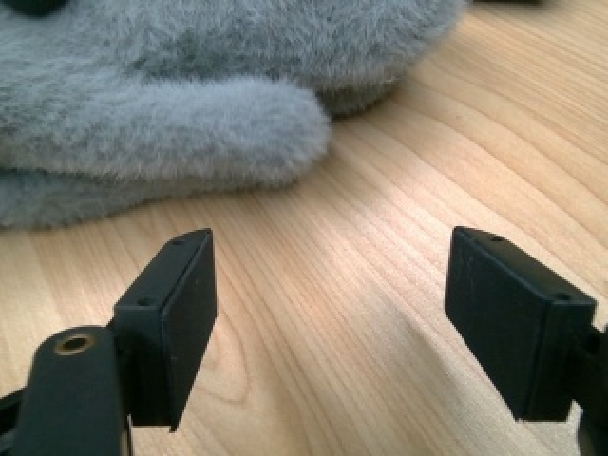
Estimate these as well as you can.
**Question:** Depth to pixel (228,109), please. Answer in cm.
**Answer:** 12.3 cm

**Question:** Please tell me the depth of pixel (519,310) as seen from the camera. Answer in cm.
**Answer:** 7.3 cm

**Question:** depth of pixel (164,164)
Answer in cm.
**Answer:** 12.6 cm

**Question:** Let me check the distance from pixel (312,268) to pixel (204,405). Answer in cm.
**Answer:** 5.2 cm

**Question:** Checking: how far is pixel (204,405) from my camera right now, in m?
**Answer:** 0.118 m

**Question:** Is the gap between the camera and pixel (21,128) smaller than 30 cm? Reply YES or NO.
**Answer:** YES

